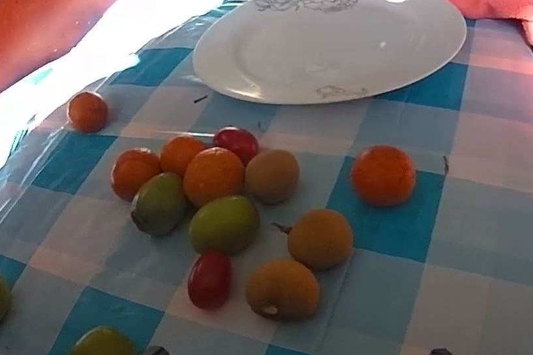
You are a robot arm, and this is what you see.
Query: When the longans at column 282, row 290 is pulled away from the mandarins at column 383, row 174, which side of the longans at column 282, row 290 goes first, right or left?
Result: left
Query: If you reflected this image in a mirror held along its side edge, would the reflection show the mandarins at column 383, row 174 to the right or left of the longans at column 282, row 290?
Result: left
